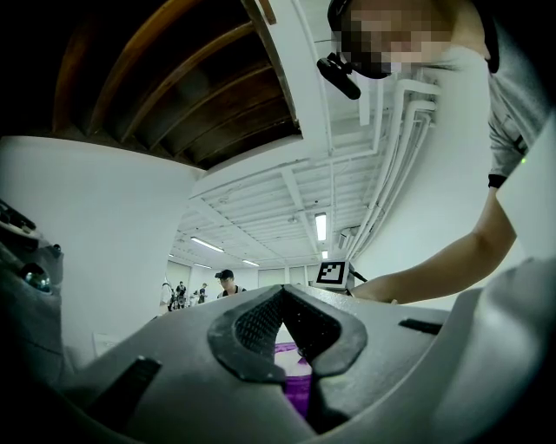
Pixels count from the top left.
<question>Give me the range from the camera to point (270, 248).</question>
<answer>About 441.7 cm.</answer>
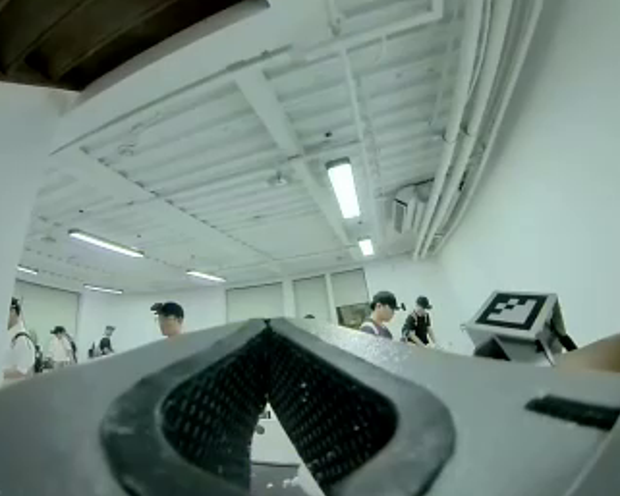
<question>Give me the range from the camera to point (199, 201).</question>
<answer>About 305.8 cm.</answer>
